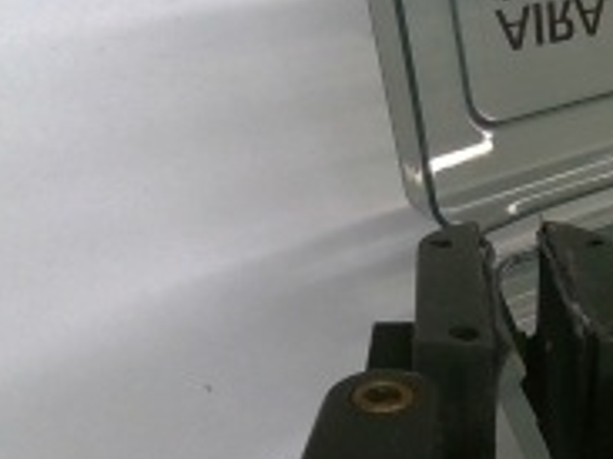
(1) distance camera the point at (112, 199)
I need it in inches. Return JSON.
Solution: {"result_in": 5.8}
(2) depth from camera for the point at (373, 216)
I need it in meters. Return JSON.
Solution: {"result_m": 0.150}
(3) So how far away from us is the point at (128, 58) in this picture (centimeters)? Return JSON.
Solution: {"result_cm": 15.9}
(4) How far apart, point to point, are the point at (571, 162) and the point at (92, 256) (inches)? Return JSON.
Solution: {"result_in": 3.4}
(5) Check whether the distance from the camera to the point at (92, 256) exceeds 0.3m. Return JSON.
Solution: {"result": false}
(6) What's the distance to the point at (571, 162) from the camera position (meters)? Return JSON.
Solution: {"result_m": 0.115}
